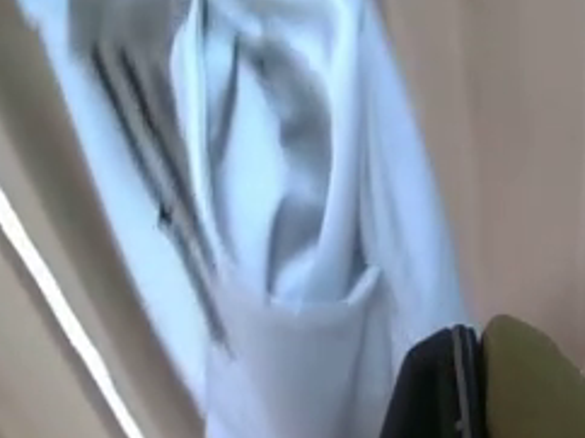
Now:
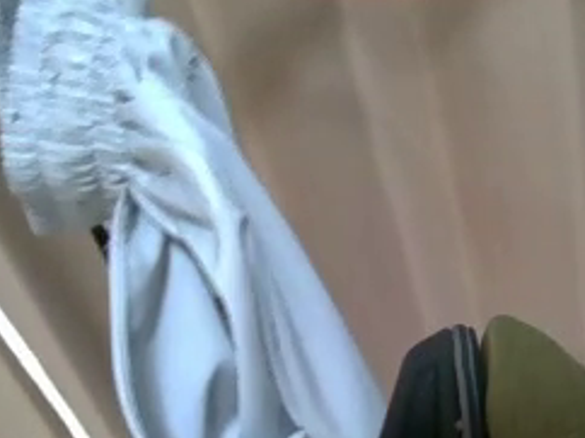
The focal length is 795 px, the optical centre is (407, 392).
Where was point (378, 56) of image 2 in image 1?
out of view
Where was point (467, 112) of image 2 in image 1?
out of view
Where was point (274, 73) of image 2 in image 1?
out of view
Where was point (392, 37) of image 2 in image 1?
out of view
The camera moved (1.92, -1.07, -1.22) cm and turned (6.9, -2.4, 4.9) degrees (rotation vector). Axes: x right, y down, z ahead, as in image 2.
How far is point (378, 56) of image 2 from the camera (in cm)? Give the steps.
In image 1: out of view, so can't triangulate
Depth by eye ≈ 73.5 cm
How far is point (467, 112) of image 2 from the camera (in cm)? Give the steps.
In image 1: out of view, so can't triangulate
Depth by eye ≈ 80.2 cm
